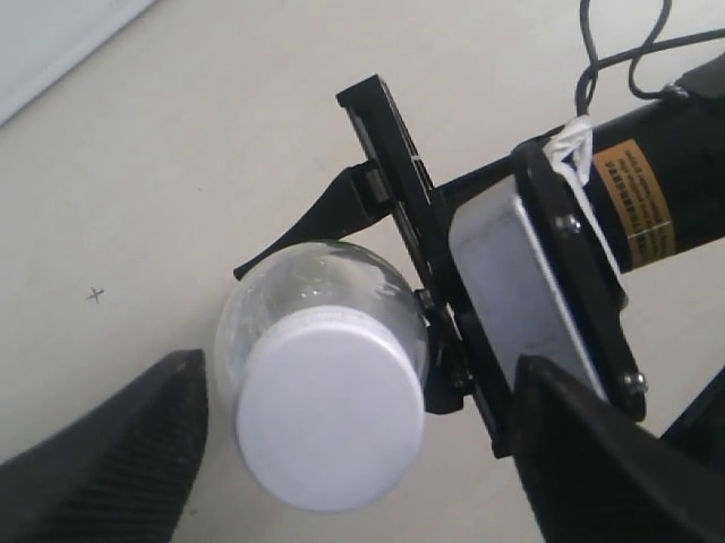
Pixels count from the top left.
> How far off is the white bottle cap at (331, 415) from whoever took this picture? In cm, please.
10.5
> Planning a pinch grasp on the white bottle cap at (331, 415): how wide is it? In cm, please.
3.5
